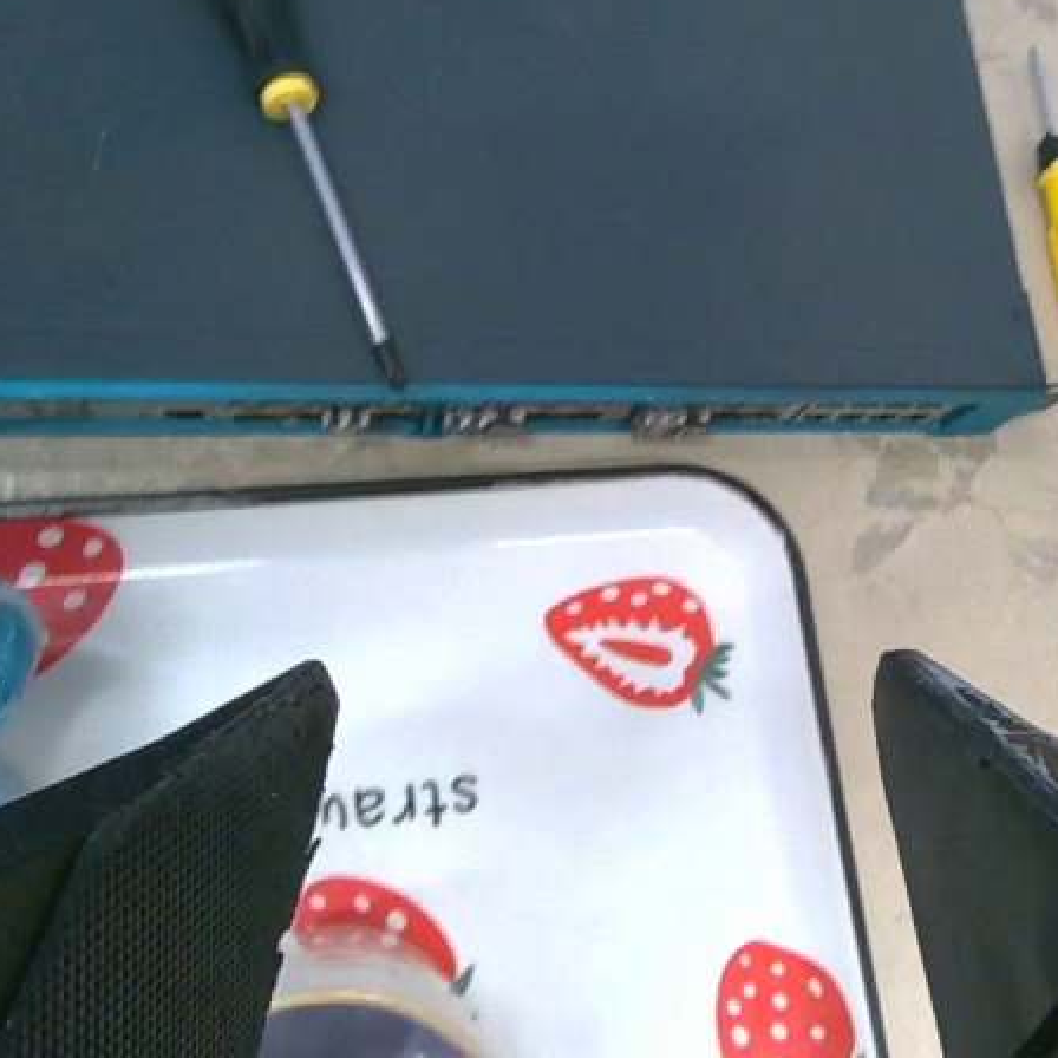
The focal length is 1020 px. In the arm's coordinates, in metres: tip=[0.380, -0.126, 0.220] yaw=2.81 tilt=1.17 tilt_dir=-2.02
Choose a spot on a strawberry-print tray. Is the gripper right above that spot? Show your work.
Strawberry-print tray: pixel (584, 820)
Going straight down, the gripper lands at: (474, 767)
Gap right in the picture ~ 0.037 m
Gap up in the picture ~ -0.017 m
Picture right, in the arm's axes = (cos(yaw), sin(yaw)) = (cos(2.81), sin(2.81)) = (-0.946, 0.326)
Picture up, in the arm's axes = (-sin(yaw), cos(yaw)) = (-0.326, -0.946)
Move = gap right * picture right + gap up * picture up = 0.037 * (-0.946, 0.326) + (-0.017) * (-0.326, -0.946) = (-0.029, 0.028) m
New position = tip + move = (0.380, -0.126) + (-0.029, 0.028) = (0.351, -0.098) m
Length of the move = sqrt((-0.029)**2 + 0.028**2) = 0.040 m
Lined up (within 0.02 m)? 0.040 >= 0.02, so no
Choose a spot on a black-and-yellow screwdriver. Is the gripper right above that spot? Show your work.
Black-and-yellow screwdriver: pixel (256, 17)
Going straight down, the gripper lands at: (474, 767)
Gap right in the picture ~ -0.090 m
Gap up in the picture ~ 0.224 m
Picture right, in the arm's axes = (cos(yaw), sin(yaw)) = (cos(2.81), sin(2.81)) = (-0.946, 0.326)
Picture up, in the arm's axes = (-sin(yaw), cos(yaw)) = (-0.326, -0.946)
Move = gap right * picture right + gap up * picture up = -0.090 * (-0.946, 0.326) + 0.224 * (-0.326, -0.946) = (0.012, -0.241) m
New position = tip + move = (0.380, -0.126) + (0.012, -0.241) = (0.392, -0.367) m
Length of the move = sqrt(0.012**2 + (-0.241)**2) = 0.241 m
Lined up (within 0.02 m)? 0.241 >= 0.02, so no
